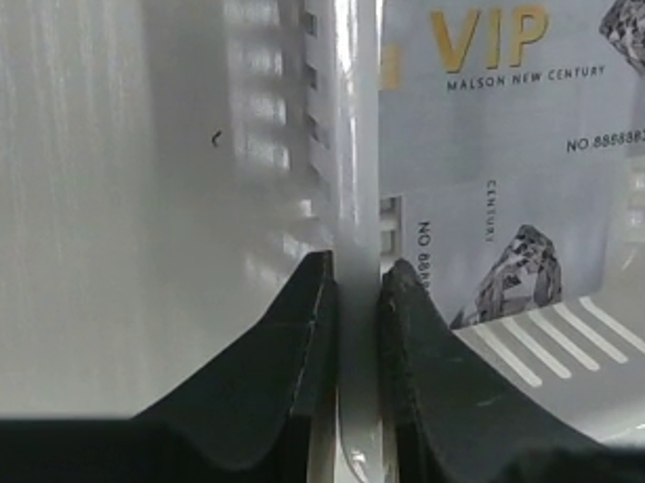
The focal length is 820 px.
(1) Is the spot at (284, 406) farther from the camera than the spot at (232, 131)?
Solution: no
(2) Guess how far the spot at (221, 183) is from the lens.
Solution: 6.1 inches
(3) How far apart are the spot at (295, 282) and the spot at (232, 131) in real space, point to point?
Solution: 1.5 inches
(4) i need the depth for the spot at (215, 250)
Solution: 6.3 inches
